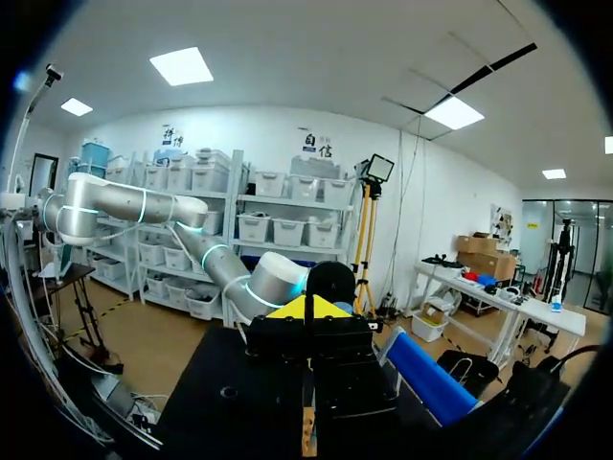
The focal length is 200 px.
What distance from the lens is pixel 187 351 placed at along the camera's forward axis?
1.237 m

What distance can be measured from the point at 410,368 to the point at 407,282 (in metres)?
2.733

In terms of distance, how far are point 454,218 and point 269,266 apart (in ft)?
11.148

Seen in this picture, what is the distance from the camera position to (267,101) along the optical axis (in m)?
2.165

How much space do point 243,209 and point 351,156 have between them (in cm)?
146.4

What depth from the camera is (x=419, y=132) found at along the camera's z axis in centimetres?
245.8

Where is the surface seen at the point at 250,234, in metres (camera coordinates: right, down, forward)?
(-0.539, 0.089, 1.756)

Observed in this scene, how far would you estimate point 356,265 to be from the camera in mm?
1781

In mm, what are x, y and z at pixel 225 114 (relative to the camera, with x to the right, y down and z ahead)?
(-1118, -1443, 2206)

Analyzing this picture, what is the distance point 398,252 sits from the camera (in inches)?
102.24

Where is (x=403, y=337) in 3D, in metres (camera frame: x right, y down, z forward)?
(0.201, 0.245, 0.353)

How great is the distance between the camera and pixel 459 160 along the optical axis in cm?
271.8

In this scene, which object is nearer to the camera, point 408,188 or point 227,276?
point 227,276

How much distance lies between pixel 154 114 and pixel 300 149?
2.381 m

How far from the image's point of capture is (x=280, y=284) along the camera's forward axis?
390 millimetres

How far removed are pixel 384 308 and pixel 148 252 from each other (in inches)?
119.61

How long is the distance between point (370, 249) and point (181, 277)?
7.242 ft

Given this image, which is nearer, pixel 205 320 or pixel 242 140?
pixel 205 320

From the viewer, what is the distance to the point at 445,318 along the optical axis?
71.19 inches

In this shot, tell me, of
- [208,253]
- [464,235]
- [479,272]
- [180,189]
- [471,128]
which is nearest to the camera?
[208,253]

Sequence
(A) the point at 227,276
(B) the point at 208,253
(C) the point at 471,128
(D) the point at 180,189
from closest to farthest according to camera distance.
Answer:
(A) the point at 227,276
(B) the point at 208,253
(D) the point at 180,189
(C) the point at 471,128

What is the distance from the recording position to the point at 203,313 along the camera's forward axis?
1657 millimetres

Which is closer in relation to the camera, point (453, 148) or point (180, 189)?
point (180, 189)
